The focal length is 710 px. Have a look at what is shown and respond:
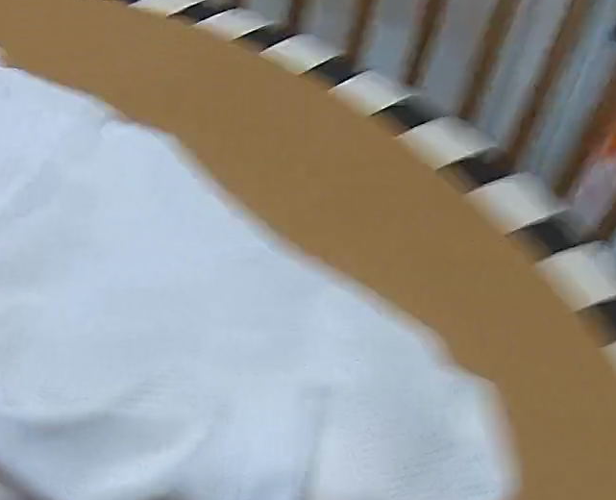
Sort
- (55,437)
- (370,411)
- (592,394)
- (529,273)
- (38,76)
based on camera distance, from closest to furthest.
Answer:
(55,437) → (370,411) → (592,394) → (529,273) → (38,76)

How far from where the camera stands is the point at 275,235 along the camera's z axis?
0.220 meters

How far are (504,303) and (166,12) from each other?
211mm

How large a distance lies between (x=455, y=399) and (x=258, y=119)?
0.453ft

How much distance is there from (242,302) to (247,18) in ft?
0.635

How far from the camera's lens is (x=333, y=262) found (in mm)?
217

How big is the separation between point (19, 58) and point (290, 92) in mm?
113

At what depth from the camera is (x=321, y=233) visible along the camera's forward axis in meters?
0.225

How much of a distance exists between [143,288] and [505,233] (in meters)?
0.127

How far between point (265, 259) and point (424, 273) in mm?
52

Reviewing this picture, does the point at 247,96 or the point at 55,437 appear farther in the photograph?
the point at 247,96

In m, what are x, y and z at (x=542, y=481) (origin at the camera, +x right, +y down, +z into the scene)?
(0.061, 0.057, 0.171)

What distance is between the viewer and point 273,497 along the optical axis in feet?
0.470

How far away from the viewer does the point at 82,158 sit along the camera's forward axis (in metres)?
0.217

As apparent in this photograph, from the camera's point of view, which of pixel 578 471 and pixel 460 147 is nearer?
pixel 578 471

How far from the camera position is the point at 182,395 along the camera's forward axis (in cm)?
15.9

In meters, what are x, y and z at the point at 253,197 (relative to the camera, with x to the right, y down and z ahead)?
(-0.017, -0.017, 0.232)

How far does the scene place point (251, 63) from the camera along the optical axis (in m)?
0.299

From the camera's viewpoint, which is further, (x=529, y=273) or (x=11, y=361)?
(x=529, y=273)

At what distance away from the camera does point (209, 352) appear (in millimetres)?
172

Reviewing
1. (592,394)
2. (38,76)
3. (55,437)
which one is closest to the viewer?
(55,437)

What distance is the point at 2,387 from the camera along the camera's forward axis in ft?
0.494

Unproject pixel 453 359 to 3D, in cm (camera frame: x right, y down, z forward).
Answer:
(4.1, 2.9, 19.7)
